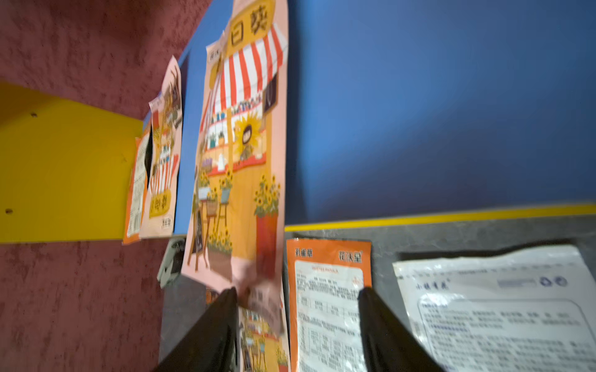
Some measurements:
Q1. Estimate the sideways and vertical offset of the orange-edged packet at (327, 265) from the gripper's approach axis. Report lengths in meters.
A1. 0.036 right and 0.093 down

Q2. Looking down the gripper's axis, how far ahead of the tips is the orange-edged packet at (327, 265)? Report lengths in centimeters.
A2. 10.6

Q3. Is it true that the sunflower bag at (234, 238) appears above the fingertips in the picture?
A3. yes

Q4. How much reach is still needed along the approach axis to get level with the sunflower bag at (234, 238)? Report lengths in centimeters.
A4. 2.0

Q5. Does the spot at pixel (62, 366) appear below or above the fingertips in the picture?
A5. below

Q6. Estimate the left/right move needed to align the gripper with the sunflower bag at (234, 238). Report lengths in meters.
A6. 0.031 left

